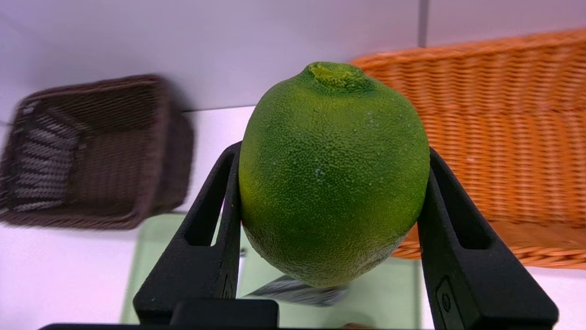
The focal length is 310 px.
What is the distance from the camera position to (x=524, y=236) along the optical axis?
0.256 meters

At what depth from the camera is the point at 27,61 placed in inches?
15.47

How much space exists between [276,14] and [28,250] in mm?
584

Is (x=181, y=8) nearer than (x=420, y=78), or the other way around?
(x=181, y=8)

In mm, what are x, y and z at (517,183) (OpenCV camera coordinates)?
(229, 19, 307)

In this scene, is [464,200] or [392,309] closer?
[464,200]

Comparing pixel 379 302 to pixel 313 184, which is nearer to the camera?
pixel 313 184

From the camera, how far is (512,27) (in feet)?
0.856

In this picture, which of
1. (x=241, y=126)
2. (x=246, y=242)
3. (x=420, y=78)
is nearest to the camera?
(x=420, y=78)

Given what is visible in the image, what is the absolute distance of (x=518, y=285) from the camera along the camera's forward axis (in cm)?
6.9

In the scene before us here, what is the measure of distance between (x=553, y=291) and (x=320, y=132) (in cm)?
32.9

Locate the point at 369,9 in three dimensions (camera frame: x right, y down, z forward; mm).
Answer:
(66, -134, 263)

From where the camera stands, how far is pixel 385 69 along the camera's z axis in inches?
12.42

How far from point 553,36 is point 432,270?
0.285 m

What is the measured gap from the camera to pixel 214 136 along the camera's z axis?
1.553 ft

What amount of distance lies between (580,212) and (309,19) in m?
0.312

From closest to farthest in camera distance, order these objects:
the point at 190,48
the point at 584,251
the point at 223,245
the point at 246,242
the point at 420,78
the point at 223,245, the point at 584,251, the point at 420,78, the point at 190,48, the point at 246,242

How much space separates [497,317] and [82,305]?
0.563 meters

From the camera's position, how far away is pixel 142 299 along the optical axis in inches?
2.71

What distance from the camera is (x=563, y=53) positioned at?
0.860ft

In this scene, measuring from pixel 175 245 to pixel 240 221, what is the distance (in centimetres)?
2.5

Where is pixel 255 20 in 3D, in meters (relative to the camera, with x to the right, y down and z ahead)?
(-0.035, -0.136, 0.291)

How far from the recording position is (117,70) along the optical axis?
397mm
